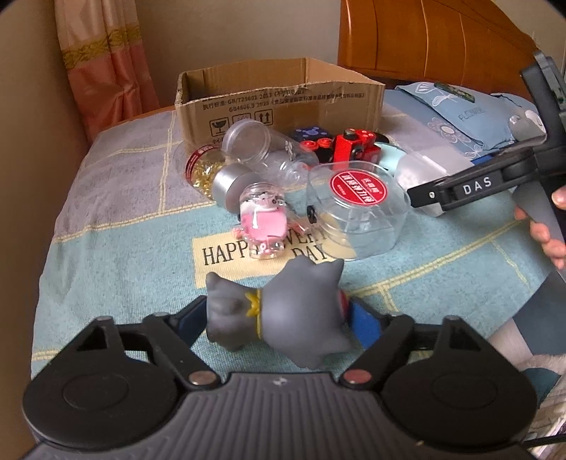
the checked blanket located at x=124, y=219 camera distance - 22.4 cm
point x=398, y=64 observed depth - 77.7 cm
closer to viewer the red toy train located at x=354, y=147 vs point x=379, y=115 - the red toy train located at x=354, y=147
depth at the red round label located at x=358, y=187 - 18.8 cm
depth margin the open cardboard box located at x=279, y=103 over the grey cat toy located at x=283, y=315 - 14.3 cm
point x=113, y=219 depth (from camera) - 22.4 cm
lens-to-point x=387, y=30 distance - 68.0 cm
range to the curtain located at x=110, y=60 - 45.5 cm
